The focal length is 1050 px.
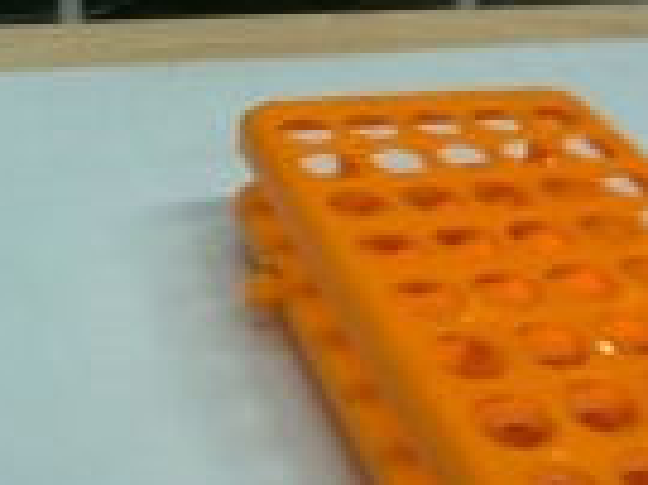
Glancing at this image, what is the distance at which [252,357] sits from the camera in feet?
1.00

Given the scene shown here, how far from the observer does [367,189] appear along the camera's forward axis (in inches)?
11.83

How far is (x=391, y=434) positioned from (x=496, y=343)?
34 mm

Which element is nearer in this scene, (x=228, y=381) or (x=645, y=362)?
(x=645, y=362)

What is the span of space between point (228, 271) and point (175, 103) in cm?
12.2

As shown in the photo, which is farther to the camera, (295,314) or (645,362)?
(295,314)

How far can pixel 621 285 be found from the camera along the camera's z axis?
0.27 m

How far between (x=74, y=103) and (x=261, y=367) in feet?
0.58

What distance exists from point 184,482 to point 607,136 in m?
0.18

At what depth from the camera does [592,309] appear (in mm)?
263

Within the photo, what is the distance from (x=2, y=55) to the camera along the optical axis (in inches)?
19.60

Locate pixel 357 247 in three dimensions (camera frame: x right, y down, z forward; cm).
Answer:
(0.9, 0.2, 27.3)

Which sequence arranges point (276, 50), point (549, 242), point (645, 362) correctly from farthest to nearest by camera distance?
point (276, 50), point (549, 242), point (645, 362)

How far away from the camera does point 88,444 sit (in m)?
0.27

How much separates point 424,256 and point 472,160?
6.9cm

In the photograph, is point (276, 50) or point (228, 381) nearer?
point (228, 381)

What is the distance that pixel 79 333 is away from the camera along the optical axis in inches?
12.00

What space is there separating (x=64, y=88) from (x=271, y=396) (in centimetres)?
20.1

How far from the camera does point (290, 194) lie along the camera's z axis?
0.962ft

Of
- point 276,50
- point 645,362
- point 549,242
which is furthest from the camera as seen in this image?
point 276,50

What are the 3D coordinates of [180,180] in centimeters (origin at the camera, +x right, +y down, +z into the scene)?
(-5.3, -2.3, 38.5)

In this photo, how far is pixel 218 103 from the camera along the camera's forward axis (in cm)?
44.1

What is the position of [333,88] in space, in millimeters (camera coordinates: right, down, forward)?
(4, -67, 465)
